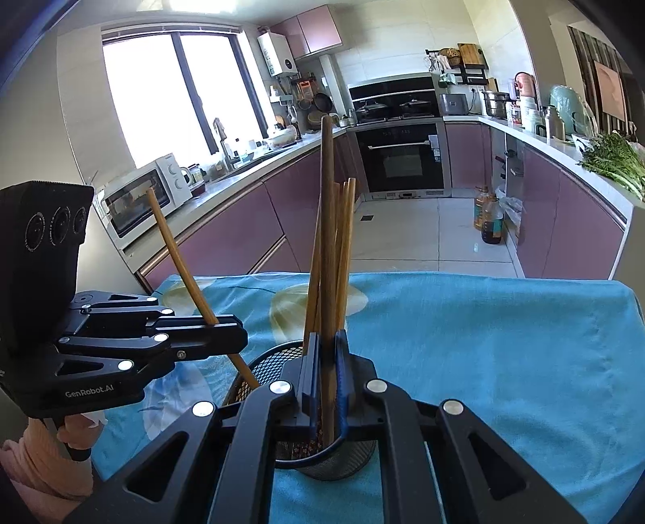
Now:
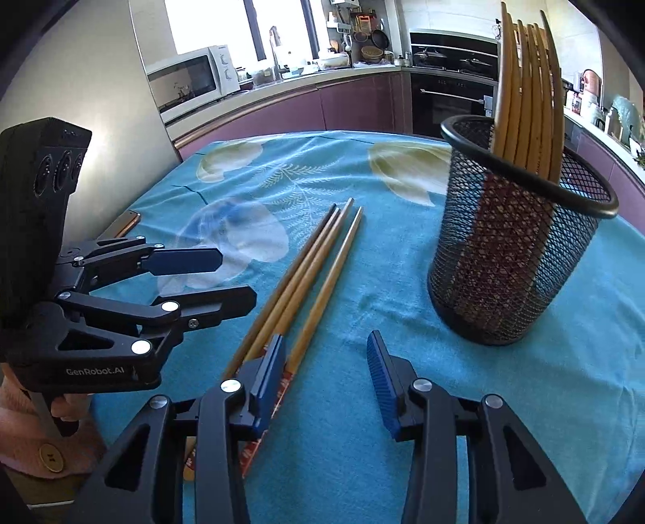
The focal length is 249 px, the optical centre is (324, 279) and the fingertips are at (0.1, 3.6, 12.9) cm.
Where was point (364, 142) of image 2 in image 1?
[268, 291]
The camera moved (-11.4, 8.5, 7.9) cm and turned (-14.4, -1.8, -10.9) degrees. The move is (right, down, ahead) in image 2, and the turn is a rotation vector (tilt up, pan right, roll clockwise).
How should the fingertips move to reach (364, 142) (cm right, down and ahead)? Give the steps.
Same point in image 1: (268, 291)
Lens distortion: too large to triangulate
Depth by eye: about 27.6 cm
Right of the camera: about 5.0 cm
Down from the camera: about -17.3 cm
From the fingertips = (right, down, depth) - fingertips = (5.0, -17.3, 27.6) - (0.1, 3.6, 12.9) = (4.9, -20.9, 14.7) cm
Would the fingertips close on that exact spot? no
